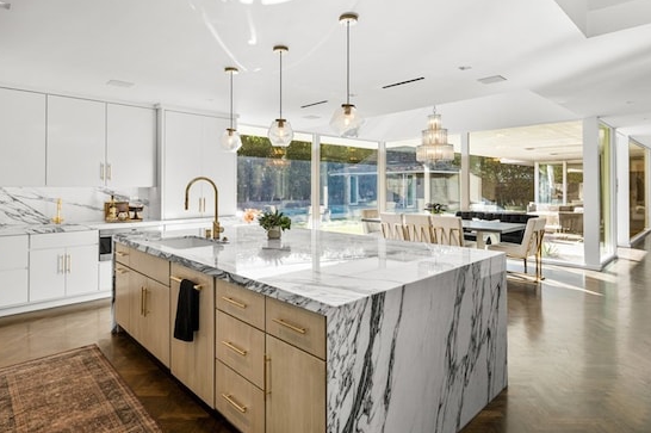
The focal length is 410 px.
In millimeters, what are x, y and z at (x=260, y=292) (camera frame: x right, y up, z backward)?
(-294, -344, -1865)

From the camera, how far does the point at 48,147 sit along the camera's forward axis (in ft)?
15.6

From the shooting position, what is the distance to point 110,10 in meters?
2.70

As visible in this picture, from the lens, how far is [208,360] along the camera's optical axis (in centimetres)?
234

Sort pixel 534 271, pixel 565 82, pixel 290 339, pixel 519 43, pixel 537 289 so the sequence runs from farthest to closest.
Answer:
pixel 534 271, pixel 537 289, pixel 565 82, pixel 519 43, pixel 290 339

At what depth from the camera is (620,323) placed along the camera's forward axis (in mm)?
3928

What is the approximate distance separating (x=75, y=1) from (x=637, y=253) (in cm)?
967

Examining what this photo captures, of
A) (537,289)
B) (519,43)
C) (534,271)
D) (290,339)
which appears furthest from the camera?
(534,271)

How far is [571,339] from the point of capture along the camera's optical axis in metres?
3.55

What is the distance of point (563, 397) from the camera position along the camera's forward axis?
2.58 metres

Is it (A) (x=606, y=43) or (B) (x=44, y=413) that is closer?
(B) (x=44, y=413)

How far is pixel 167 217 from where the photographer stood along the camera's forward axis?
18.6 ft

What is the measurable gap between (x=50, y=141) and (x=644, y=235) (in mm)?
12922

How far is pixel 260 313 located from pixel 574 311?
3838 millimetres

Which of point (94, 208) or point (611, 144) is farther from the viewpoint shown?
point (611, 144)

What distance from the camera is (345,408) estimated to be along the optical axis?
1601 millimetres

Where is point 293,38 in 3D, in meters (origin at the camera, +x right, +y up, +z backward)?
(-0.25, 1.39, -3.19)

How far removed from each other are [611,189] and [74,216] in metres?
8.57

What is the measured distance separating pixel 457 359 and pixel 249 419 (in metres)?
1.10

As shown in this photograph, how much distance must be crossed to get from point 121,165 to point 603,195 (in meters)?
7.66

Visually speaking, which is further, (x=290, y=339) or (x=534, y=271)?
(x=534, y=271)

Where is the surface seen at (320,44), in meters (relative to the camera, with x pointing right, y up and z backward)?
(-0.04, 1.40, -3.32)

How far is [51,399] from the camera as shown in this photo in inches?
103
